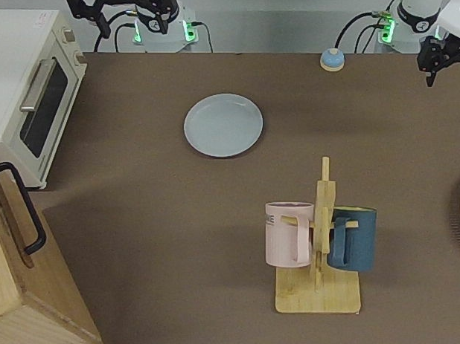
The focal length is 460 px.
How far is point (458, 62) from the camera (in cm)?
77.7
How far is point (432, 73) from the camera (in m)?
0.800
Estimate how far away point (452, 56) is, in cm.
76.6
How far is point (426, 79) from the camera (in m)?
0.820
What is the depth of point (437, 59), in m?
0.798
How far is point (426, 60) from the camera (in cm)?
77.2
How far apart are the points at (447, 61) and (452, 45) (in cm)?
3.1
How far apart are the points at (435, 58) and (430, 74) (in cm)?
3.0
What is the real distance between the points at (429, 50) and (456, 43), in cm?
4.3
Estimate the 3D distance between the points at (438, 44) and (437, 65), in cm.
4.4
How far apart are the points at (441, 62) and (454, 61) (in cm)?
2.2
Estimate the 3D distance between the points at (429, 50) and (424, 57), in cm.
2.0
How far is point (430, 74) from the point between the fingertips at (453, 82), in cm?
5.9
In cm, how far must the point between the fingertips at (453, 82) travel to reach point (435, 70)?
6.7
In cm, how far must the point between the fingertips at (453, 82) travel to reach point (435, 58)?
7.3
